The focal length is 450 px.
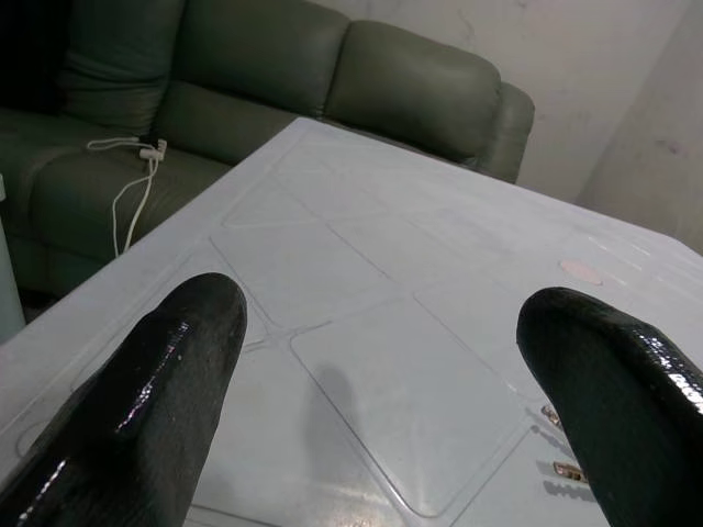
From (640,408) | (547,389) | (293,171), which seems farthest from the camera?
(293,171)

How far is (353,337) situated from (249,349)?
60 mm

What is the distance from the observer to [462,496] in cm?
17.6

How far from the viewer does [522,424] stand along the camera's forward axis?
0.225 m

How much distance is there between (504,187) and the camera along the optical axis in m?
0.784

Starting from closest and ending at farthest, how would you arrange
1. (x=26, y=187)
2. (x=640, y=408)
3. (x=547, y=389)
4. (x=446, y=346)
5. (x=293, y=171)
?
1. (x=640, y=408)
2. (x=547, y=389)
3. (x=446, y=346)
4. (x=293, y=171)
5. (x=26, y=187)

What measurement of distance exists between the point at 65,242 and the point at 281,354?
0.907m

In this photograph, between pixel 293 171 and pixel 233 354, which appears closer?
pixel 233 354

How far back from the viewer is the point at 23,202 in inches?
34.76

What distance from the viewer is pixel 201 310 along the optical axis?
82 mm

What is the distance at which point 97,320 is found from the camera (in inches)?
7.82

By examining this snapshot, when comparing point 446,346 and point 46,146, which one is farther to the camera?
point 46,146

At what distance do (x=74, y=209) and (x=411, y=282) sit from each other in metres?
0.836

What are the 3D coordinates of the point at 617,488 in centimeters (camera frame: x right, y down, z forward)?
(4.2, 3.6, 7.1)

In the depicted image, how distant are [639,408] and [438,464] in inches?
5.37

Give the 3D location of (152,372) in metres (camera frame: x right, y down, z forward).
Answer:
(-0.029, 0.015, 0.062)

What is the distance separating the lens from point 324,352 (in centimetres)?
22.8

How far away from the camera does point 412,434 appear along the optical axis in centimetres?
19.7

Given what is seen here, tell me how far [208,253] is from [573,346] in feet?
0.789

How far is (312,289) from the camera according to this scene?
11.07 inches

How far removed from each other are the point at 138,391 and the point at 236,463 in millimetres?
113

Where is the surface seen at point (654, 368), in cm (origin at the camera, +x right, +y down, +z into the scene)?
(4.4, 1.5, 6.5)
